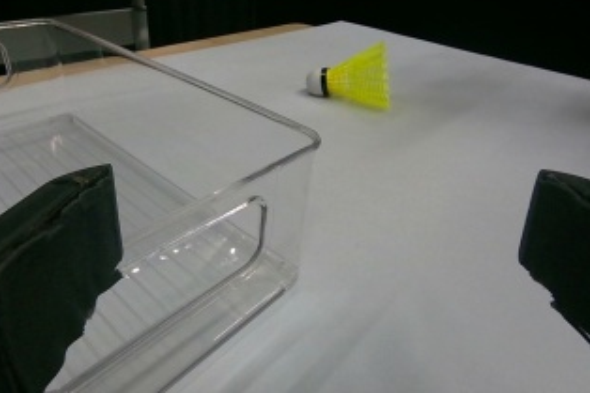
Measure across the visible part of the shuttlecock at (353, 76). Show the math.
Real size ≈ 7.6 cm
Endpoints: (309, 76), (388, 76)
Size in the image = 388 − 309 = 79 px
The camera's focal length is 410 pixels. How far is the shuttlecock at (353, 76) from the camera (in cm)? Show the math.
Depth = focal length × real size / size in the image = 410 × 7.6 / 79 = 39.4 cm
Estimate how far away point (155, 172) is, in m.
0.277
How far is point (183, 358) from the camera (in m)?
0.163
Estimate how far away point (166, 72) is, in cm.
22.2
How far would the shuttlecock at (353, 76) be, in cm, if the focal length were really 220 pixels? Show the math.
Depth = focal length × real size / size in the image = 220 × 7.6 / 79 = 21.2 cm
